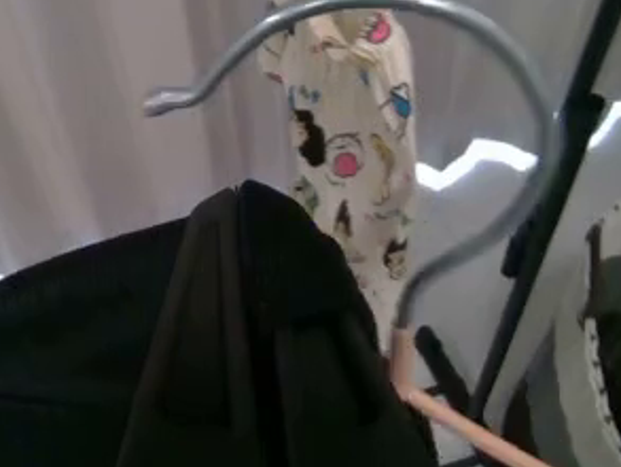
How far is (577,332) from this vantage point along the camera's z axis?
934 millimetres

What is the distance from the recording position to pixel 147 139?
3.677ft

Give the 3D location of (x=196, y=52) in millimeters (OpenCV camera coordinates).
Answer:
(-175, -275, 1028)

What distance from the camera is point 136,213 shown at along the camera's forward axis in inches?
48.95

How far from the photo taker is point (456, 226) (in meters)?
1.539

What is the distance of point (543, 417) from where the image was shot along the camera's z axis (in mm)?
1073

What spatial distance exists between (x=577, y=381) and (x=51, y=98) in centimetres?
81.3

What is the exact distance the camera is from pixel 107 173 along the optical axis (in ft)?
3.727

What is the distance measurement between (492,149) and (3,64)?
101.1 cm

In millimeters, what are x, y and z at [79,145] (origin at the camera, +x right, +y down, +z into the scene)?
(-374, -143, 1071)

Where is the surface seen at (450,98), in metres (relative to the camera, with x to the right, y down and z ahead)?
(0.256, -0.256, 1.377)

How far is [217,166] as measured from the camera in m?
1.236

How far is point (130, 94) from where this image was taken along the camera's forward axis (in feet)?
3.408

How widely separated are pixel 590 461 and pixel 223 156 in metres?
0.709

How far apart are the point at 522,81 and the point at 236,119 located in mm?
566

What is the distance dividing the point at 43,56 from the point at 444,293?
0.922m

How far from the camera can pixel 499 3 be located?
4.079 feet

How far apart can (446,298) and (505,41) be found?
508mm
